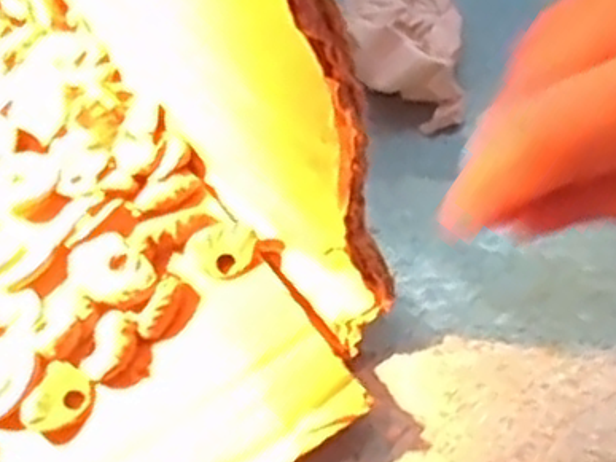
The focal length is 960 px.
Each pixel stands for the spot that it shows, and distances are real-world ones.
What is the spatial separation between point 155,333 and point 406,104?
0.443 feet

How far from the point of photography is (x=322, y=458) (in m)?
0.294

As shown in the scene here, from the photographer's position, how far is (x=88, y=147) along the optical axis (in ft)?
1.251

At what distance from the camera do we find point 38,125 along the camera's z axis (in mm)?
399

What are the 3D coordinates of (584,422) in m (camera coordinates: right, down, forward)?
(0.084, 0.058, 0.283)

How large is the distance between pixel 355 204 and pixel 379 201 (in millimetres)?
83

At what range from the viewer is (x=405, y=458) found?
0.947 ft

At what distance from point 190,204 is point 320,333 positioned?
0.079 m

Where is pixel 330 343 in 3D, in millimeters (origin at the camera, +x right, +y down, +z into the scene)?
(8, 36, 312)

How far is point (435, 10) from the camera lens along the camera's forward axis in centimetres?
38.9

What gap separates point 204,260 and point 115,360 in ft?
0.147

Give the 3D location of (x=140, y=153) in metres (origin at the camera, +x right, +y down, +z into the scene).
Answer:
(-0.061, -0.029, 0.372)

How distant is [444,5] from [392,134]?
59 millimetres

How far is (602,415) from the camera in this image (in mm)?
284

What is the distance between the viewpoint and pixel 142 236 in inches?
13.50

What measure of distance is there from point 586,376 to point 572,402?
0.43 inches

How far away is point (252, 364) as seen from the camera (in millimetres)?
313

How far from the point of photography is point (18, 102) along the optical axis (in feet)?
1.321
